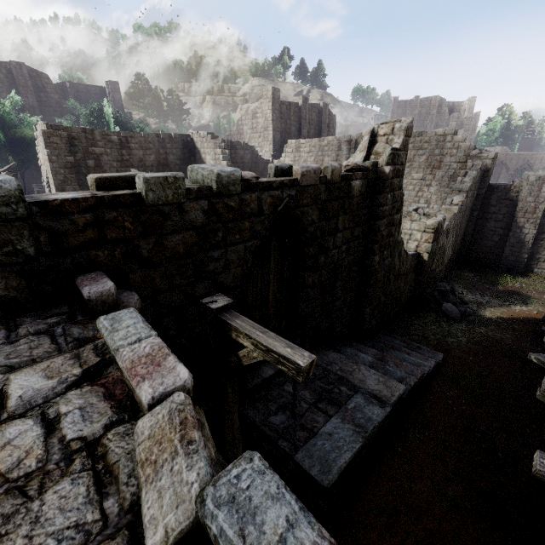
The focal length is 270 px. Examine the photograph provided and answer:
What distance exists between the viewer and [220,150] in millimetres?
20828

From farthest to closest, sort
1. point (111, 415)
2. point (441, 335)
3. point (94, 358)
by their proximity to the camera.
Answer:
point (441, 335) > point (94, 358) > point (111, 415)

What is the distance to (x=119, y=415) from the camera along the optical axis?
5.39 ft

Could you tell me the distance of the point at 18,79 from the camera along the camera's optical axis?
29922mm

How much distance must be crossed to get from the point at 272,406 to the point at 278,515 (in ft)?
18.0

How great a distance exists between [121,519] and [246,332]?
1.76m

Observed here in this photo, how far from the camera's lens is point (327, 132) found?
120 ft

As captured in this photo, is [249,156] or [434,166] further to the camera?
[249,156]

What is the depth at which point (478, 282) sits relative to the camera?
17016 mm

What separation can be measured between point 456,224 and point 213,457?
19.6 metres

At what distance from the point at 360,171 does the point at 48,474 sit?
7.53 metres

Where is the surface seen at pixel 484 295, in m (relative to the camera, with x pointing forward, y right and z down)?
(15.24, 11.84, 1.26)

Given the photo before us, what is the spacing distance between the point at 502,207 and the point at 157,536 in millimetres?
24337

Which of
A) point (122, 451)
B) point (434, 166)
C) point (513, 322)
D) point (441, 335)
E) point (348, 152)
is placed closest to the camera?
point (122, 451)

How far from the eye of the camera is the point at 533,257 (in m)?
18.5

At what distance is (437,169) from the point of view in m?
19.5

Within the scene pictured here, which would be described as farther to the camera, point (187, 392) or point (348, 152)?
point (348, 152)

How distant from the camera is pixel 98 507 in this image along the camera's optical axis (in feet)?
3.97

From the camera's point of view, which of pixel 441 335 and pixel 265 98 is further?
pixel 265 98

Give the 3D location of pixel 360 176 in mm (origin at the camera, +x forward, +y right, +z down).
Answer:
(6898, 2231, -2425)

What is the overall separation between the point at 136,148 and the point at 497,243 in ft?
89.6

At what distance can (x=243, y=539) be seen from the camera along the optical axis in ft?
2.95

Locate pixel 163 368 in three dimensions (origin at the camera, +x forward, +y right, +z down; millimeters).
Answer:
(1635, -656, 575)
